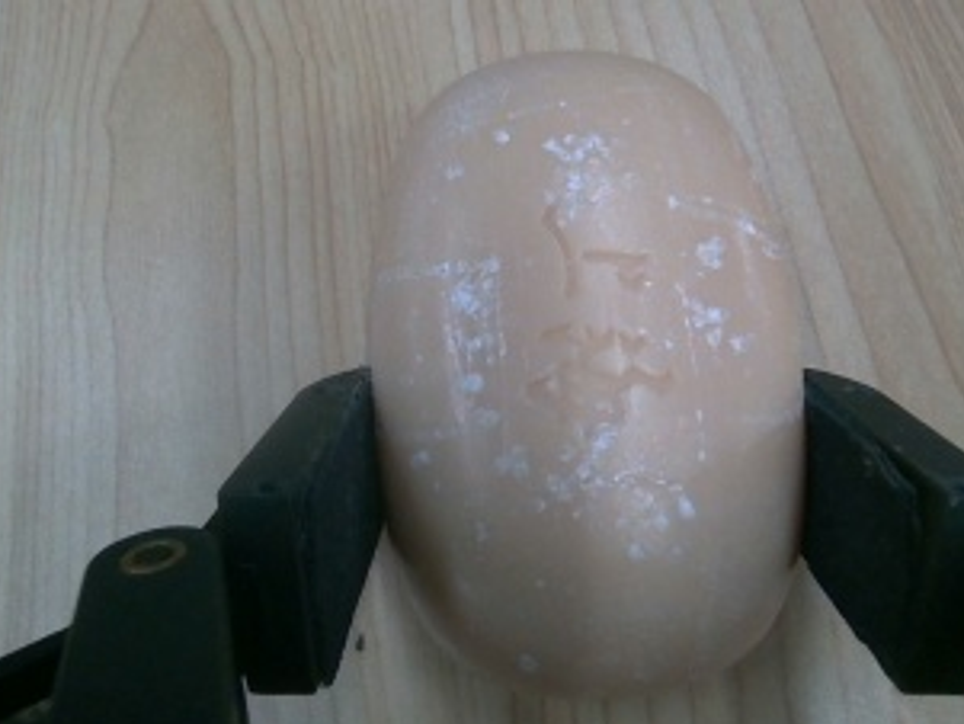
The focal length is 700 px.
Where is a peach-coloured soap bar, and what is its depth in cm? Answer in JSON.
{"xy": [581, 321], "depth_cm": 7.3}
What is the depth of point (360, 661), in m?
0.10
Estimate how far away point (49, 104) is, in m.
0.12
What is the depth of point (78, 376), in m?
0.11
